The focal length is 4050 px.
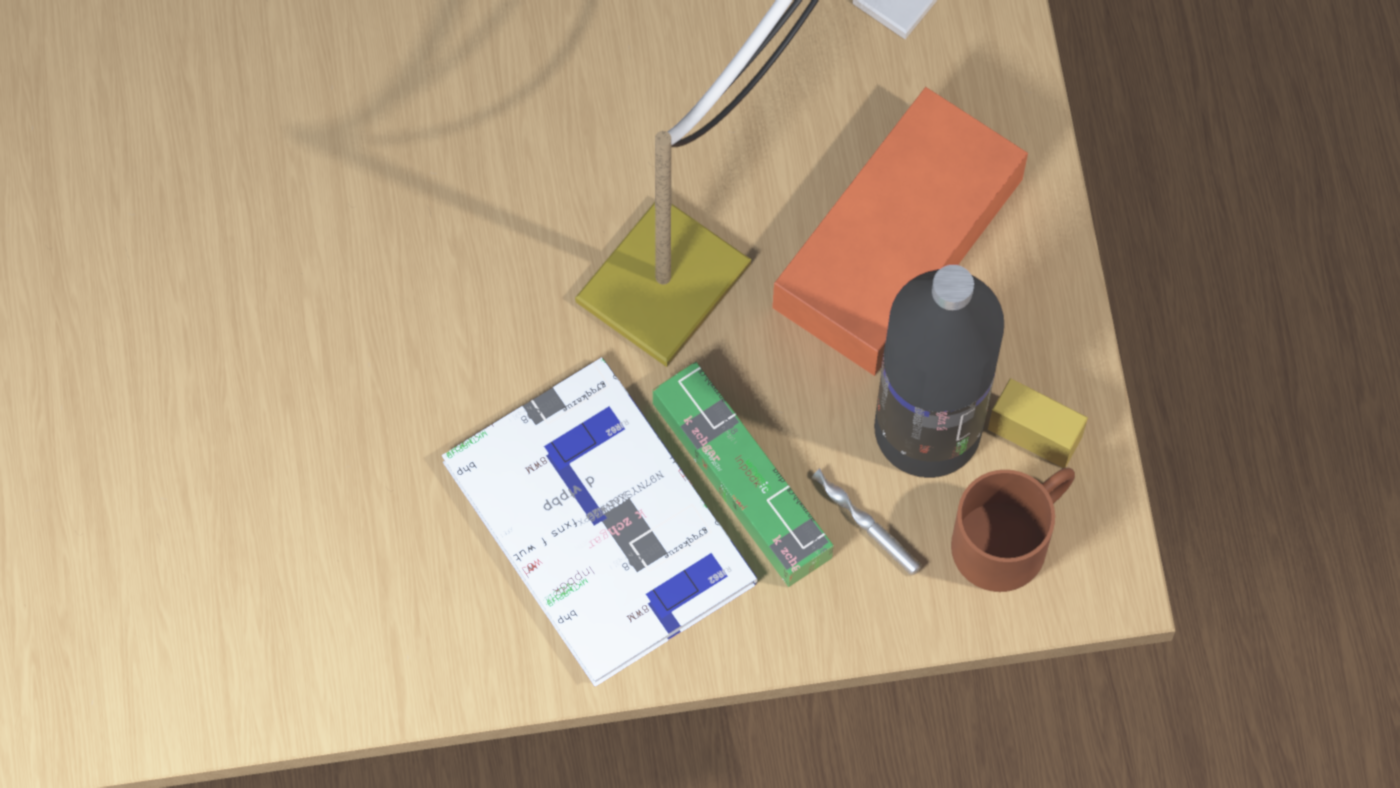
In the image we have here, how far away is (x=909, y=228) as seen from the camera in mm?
3292

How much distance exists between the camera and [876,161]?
331.3 cm

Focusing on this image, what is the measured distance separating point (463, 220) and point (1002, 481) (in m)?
0.50

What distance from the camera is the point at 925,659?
3.22m

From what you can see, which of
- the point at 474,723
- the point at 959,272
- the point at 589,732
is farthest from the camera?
the point at 589,732

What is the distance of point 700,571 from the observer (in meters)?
3.23

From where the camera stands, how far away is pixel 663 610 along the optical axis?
321.8 centimetres

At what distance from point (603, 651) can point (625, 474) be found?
149mm

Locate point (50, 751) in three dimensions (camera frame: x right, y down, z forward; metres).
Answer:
(-0.512, 0.282, 3.191)

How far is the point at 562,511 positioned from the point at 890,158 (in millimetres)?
397

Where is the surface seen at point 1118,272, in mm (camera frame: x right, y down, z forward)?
(430, -125, 4164)

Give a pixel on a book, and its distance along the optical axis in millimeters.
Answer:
(599, 521), 3243 millimeters

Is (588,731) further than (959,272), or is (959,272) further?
(588,731)

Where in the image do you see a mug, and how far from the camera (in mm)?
(1006,527), 3258 mm

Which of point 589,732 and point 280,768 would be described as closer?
point 280,768

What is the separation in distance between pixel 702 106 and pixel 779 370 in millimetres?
300

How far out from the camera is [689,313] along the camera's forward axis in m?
3.31

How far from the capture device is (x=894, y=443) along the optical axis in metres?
3.23

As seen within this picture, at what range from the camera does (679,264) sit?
3.32 m
